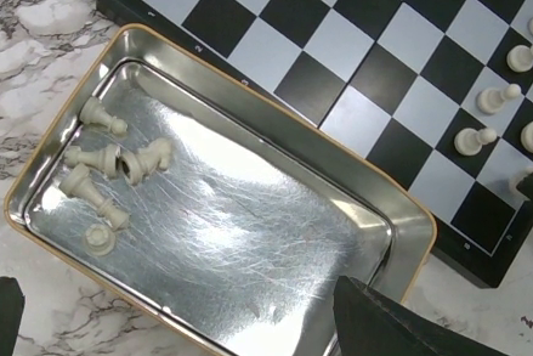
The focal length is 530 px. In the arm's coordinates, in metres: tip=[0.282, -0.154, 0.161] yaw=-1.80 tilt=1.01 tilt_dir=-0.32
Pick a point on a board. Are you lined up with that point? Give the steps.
Board: at (362, 18)
Where the gripper would land if lowered straight down: (151, 290)
Error right in the image ≈ 0.120 m
Error up in the image ≈ 0.155 m
Image right, in the arm's axes = (cos(yaw), sin(yaw)) = (cos(-1.80), sin(-1.80)) = (-0.227, -0.974)
Image up, in the arm's axes = (-sin(yaw), cos(yaw)) = (0.974, -0.227)
Move = error right · image right + error up · image up = 0.120 · (-0.227, -0.974) + 0.155 · (0.974, -0.227) = (0.124, -0.152) m
New position = tip + move = (0.282, -0.154) + (0.124, -0.152) = (0.406, -0.306) m
Distance to move = √(0.124² + (-0.152)²) = 0.196 m
Lined up (within 0.02 m)? 0.196 ≥ 0.02, so no
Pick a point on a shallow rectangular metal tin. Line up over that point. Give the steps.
Shallow rectangular metal tin: at (270, 215)
Where the gripper would land if lowered straight down: (151, 290)
Error right in the image ≈ 0.067 m
Error up in the image ≈ 0.042 m
Image right, in the arm's axes = (cos(yaw), sin(yaw)) = (cos(-1.80), sin(-1.80)) = (-0.227, -0.974)
Image up, in the arm's axes = (-sin(yaw), cos(yaw)) = (0.974, -0.227)
Move = error right · image right + error up · image up = 0.067 · (-0.227, -0.974) + 0.042 · (0.974, -0.227) = (0.026, -0.075) m
New position = tip + move = (0.282, -0.154) + (0.026, -0.075) = (0.308, -0.229) m
Distance to move = √(0.026² + (-0.075)²) = 0.079 m
Already lined up (within 0.02 m)? 0.079 ≥ 0.02, so no
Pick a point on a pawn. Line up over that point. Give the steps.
Pawn: at (491, 100)
Where the gripper would land if lowered straight down: (151, 290)
Error right in the image ≈ 0.195 m
Error up in the image ≈ 0.109 m
Image right, in the arm's axes = (cos(yaw), sin(yaw)) = (cos(-1.80), sin(-1.80)) = (-0.227, -0.974)
Image up, in the arm's axes = (-sin(yaw), cos(yaw)) = (0.974, -0.227)
Move = error right · image right + error up · image up = 0.195 · (-0.227, -0.974) + 0.109 · (0.974, -0.227) = (0.062, -0.215) m
New position = tip + move = (0.282, -0.154) + (0.062, -0.215) = (0.344, -0.369) m
Distance to move = √(0.062² + (-0.215)²) = 0.224 m
Already lined up (within 0.02 m)? 0.224 ≥ 0.02, so no
